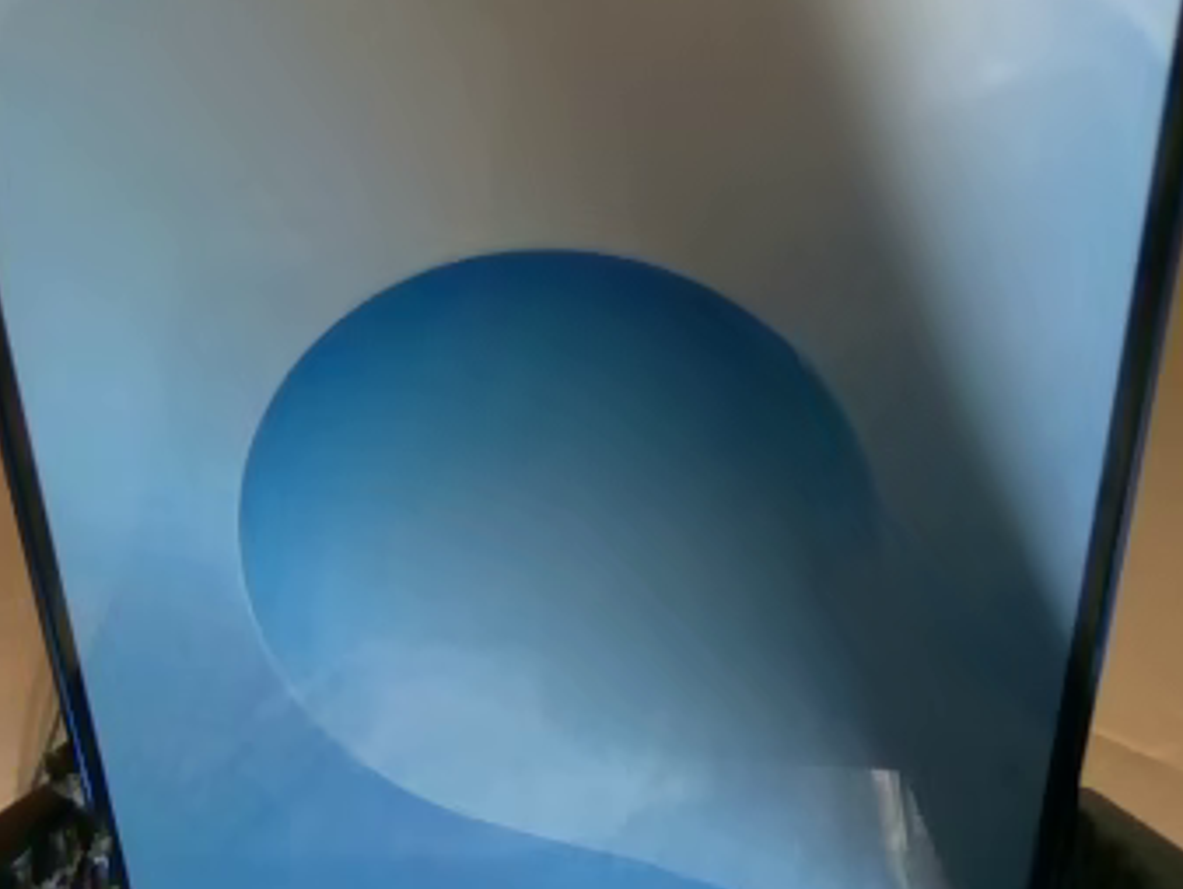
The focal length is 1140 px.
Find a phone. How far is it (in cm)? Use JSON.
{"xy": [565, 166], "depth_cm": 7.0}
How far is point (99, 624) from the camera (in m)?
0.084
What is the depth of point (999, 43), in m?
0.065
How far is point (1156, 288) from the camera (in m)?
0.070
